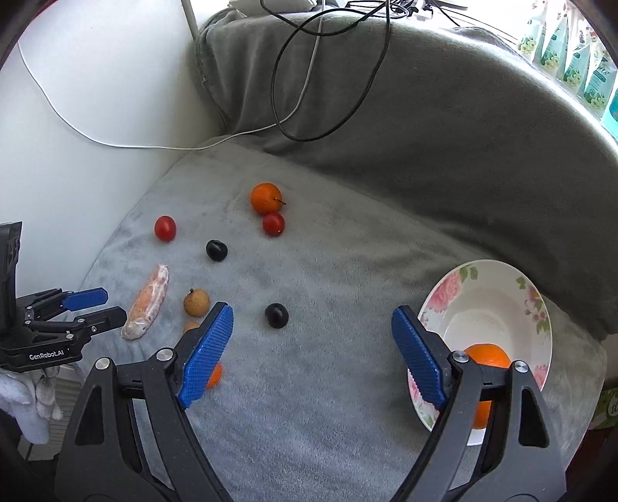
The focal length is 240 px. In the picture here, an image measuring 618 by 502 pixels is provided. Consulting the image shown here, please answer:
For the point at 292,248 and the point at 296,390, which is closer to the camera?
the point at 296,390

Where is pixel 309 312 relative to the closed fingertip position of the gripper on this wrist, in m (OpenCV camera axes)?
(-0.002, 0.027, 0.086)

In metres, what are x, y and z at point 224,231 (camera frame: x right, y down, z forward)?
(-0.100, -0.014, 0.266)

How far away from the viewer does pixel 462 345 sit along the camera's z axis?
0.573 feet

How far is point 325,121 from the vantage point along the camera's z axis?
264 mm

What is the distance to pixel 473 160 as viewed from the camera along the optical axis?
178 millimetres

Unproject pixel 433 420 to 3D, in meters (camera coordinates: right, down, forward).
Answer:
(0.099, 0.142, 0.133)

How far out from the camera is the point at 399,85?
169 millimetres

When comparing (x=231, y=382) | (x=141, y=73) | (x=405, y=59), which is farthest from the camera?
(x=141, y=73)

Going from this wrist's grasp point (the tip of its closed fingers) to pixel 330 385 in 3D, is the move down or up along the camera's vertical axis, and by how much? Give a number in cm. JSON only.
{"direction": "down", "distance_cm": 8.7}

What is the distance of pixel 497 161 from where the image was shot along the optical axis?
0.16m

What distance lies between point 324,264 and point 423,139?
16.1 cm

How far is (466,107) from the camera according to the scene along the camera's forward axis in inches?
5.68

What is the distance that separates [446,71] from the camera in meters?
0.13

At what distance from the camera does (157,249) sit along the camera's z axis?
0.27 meters

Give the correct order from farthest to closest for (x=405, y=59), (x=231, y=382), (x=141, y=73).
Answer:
(x=141, y=73), (x=231, y=382), (x=405, y=59)

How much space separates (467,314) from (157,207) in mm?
417

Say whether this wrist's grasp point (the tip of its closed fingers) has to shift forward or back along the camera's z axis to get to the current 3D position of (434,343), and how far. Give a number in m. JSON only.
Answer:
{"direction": "back", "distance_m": 0.054}

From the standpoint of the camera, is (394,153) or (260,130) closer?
(394,153)

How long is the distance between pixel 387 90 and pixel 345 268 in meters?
0.18

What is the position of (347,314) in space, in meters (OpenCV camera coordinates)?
(0.034, 0.064, 0.210)

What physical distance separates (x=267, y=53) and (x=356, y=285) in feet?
0.92

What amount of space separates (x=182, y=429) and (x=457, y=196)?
28.3cm

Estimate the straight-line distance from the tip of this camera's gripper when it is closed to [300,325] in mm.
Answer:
90

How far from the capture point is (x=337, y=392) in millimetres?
177

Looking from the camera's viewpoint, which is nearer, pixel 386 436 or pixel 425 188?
pixel 386 436

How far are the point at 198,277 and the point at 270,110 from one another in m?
0.24
